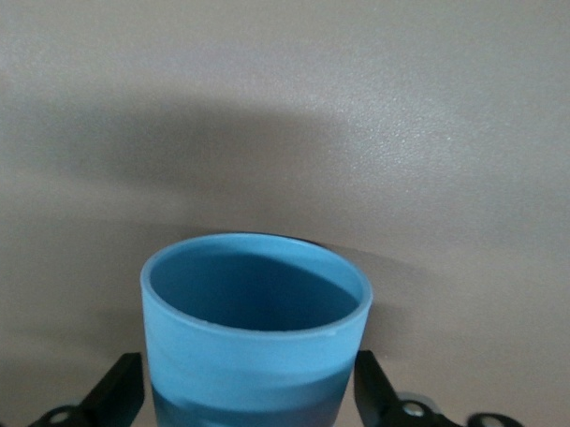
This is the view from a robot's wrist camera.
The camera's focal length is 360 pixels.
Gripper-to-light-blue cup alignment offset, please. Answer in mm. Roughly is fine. 3 right, 17 up
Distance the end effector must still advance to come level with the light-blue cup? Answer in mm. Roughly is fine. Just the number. 6
